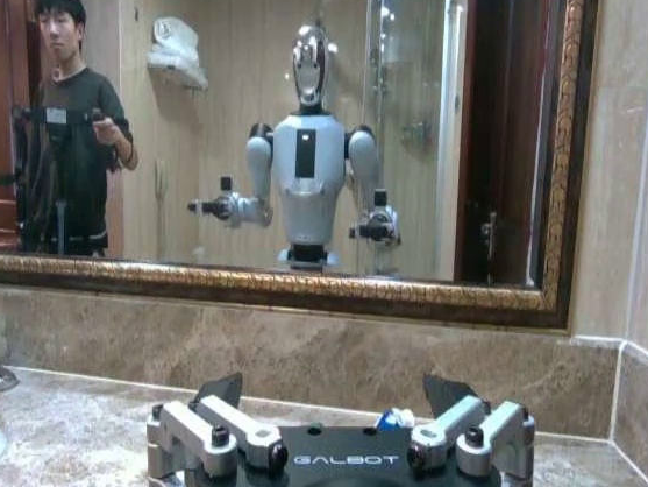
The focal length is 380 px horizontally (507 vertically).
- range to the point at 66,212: 1.63 m.
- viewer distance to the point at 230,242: 2.77 m.
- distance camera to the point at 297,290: 0.65 m.
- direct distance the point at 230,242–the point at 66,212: 1.23 m.
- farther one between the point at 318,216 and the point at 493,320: The point at 318,216.
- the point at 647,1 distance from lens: 0.53 m.
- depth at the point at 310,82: 1.45 m.
